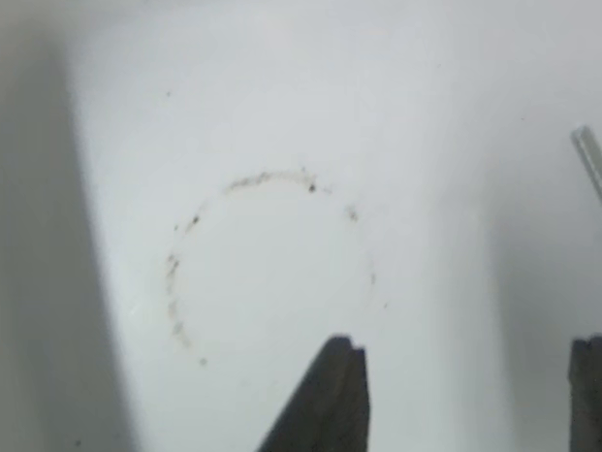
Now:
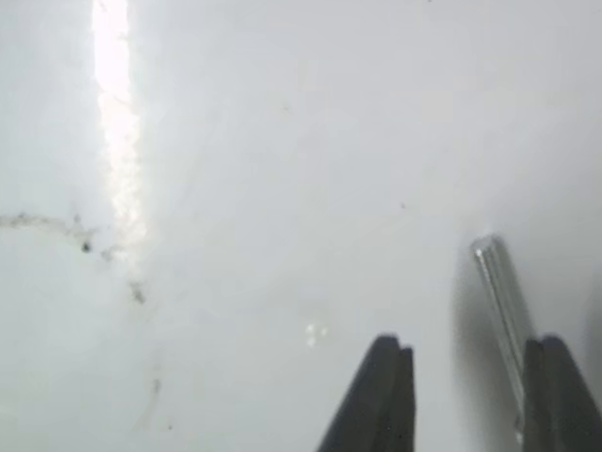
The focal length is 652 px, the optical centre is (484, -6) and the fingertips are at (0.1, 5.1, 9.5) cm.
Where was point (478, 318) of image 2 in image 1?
[583, 182]
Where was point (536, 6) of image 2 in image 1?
out of view
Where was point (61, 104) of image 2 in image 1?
[281, 90]
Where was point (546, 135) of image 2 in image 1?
out of view
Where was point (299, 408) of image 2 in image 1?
[474, 271]
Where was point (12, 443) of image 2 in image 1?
[271, 346]
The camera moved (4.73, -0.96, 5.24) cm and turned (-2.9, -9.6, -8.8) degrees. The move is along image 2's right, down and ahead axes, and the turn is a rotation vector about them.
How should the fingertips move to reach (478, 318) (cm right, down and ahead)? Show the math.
Same point in image 1: (583, 182)
Lens distortion: small
Corrected for the turn = (583, 182) rotated by (2.9, 9.6, 8.8) degrees = (667, 175)
Shift in x = 667 - 478 = 189 px
Pixels from centre = 667 - 484 = 183 px
Depth = (focal length * move right - pixels from centre * move ahead) / shift = (652 * 4.73 - 183 * 5.24) / 189 = (3083.96 - 958.92) / 189 = 2125.04 / 189 = 11.2 cm
Right of the camera: about -0.1 cm
Down from the camera: about 5.2 cm
Offset = (right, down, depth) - fingertips = (-0.1, 5.2, 11.2) - (0.1, 5.1, 9.5) = (-0.2, 0.1, 1.7) cm
Between the fingers? maybe
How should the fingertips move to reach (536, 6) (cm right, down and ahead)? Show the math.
Same point in image 1: out of view, so can't triangulate
Estimated depth: about 10.9 cm
Right of the camera = (x - centre x) * depth / focal length = (536 - 484) * 10.9 / 652 = 0.9 cm
Down from the camera = (y - centre y) * depth / focal length = (6 - (-6)) * 10.9 / 652 = 0.2 cm
Offset = (right, down, depth) - fingertips = (0.9, 0.2, 10.9) - (0.1, 5.1, 9.5) = (0.8, -4.9, 1.4) cm
Between the fingers? no
